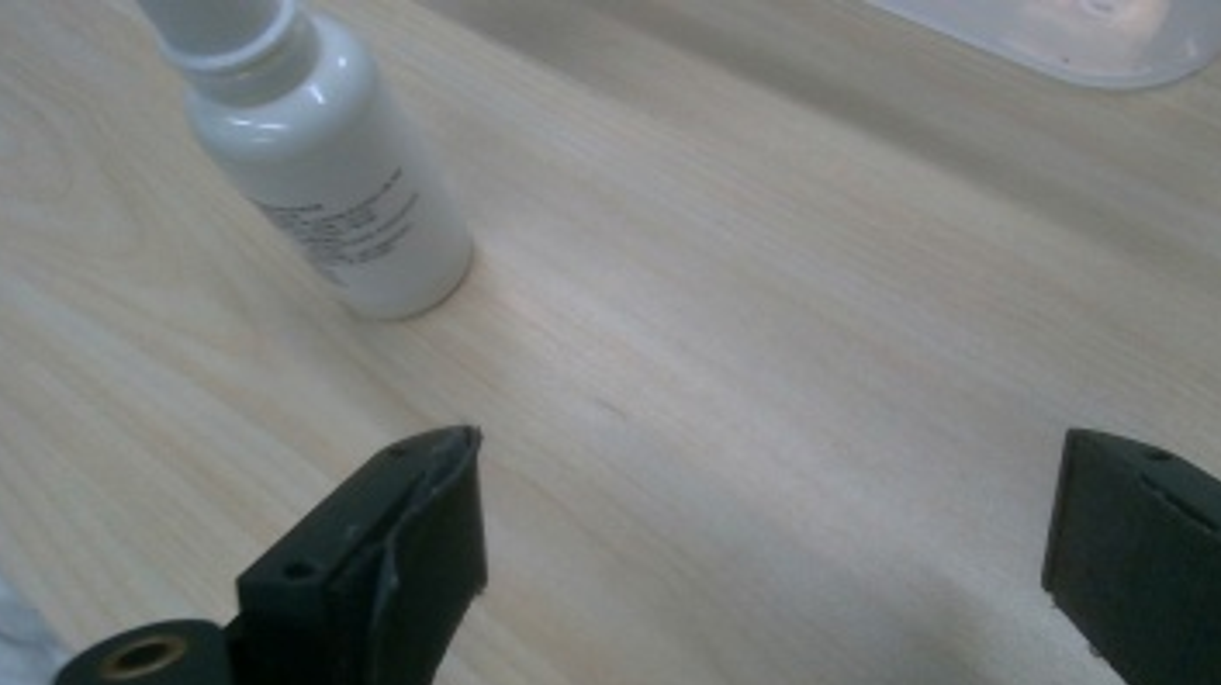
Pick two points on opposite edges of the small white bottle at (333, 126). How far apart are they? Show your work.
Actual size ≈ 2.8 cm
Opposite edges: (237, 182), (390, 94)
Size in the image = sqrt((390 - 237)^2 + (182 - 94)^2) = 177 px
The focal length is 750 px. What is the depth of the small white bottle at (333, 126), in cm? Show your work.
Distance from the camera = focal length * actual size / size in the image = 750 * 2.8 / 177 = 11.9 cm
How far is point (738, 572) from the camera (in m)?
0.132
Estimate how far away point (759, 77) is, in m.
0.178
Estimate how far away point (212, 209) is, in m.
0.174
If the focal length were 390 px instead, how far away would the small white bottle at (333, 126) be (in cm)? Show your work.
Distance from the camera = focal length * actual size / size in the image = 390 * 2.8 / 177 = 6.2 cm
